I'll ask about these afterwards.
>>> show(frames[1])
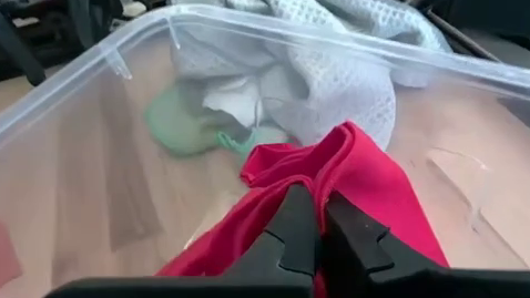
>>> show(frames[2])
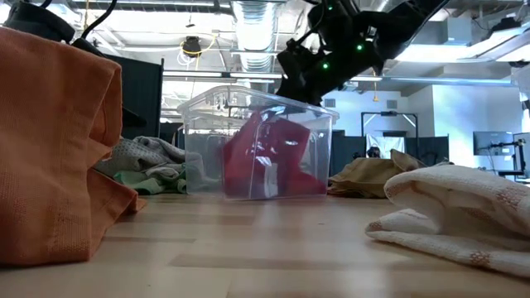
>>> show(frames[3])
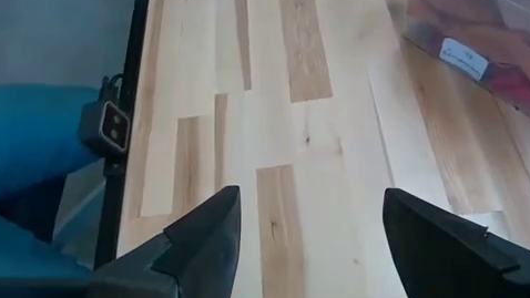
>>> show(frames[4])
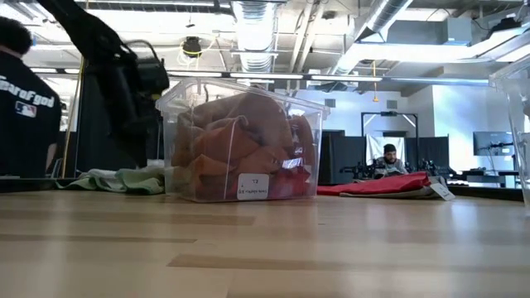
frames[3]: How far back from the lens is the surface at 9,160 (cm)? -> Its depth is about 75.9 centimeters.
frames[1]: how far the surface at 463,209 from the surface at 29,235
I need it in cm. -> Just about 35.5 centimeters.
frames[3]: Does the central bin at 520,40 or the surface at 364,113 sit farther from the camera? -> My answer is the surface at 364,113.
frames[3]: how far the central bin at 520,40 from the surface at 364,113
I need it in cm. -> Just about 15.2 centimeters.
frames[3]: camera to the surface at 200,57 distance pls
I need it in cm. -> 45.3 centimeters, roughly.
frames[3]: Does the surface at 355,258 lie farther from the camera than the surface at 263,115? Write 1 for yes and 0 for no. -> 0
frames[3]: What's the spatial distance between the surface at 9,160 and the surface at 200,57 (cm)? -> Close to 55.9 centimeters.
